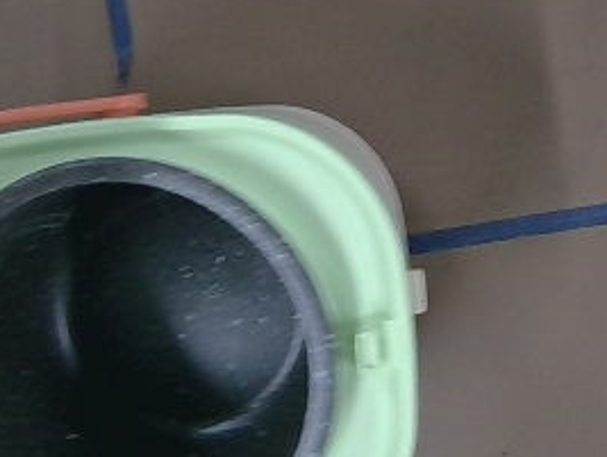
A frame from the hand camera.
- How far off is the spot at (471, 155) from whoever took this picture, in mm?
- 497 millimetres
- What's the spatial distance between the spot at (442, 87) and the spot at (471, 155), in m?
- 0.036 metres
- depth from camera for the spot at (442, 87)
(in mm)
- 493 millimetres
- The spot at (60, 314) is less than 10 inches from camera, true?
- no
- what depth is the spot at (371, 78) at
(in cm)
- 49.5 centimetres
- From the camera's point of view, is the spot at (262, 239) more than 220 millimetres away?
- yes
